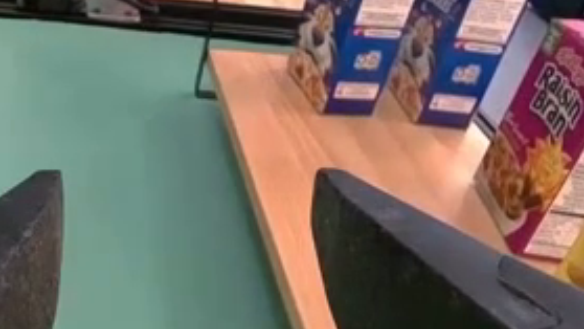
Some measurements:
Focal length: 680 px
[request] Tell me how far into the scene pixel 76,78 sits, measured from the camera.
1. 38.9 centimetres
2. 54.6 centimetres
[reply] 2
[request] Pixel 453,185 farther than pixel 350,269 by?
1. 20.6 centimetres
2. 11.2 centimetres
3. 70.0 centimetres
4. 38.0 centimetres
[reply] 4
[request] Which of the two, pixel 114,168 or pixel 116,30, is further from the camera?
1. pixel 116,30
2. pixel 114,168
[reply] 1
